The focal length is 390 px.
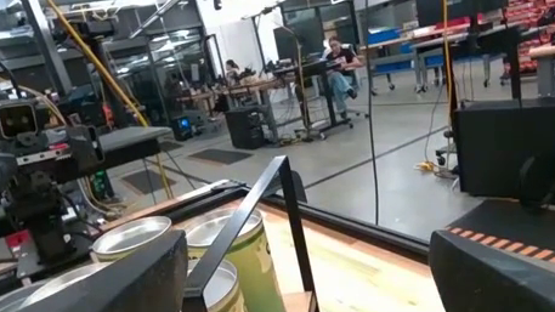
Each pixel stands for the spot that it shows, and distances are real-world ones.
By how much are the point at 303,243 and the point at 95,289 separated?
0.980 ft

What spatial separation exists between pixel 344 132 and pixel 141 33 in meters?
2.746

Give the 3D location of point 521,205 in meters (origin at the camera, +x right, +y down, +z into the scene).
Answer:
(1.387, 0.284, 2.190)

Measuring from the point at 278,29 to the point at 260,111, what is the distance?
0.969 meters

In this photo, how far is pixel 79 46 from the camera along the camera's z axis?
1.274 meters

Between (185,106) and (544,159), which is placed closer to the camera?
(544,159)

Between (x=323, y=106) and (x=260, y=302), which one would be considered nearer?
(x=260, y=302)

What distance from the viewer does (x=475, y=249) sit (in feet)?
0.292

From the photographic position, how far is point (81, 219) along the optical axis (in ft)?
2.426

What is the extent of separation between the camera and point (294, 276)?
48.1 cm

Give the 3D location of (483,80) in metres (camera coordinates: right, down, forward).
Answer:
(1.856, -0.673, 3.531)

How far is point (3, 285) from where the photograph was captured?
2.036 ft

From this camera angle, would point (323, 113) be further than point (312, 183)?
Yes

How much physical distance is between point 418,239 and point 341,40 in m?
4.887

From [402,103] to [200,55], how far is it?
271.8 cm

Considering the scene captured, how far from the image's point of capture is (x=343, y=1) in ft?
16.093

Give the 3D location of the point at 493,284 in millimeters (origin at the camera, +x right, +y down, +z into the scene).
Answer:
(45, 27, 79)

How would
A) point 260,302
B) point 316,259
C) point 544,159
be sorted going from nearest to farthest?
point 260,302
point 316,259
point 544,159

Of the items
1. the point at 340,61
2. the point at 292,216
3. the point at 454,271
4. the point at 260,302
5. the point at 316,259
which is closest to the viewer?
the point at 454,271

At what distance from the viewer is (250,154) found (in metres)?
4.649

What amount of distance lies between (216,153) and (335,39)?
205.5 cm

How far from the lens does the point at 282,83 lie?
15.470ft

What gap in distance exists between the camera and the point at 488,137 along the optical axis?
88.86 inches
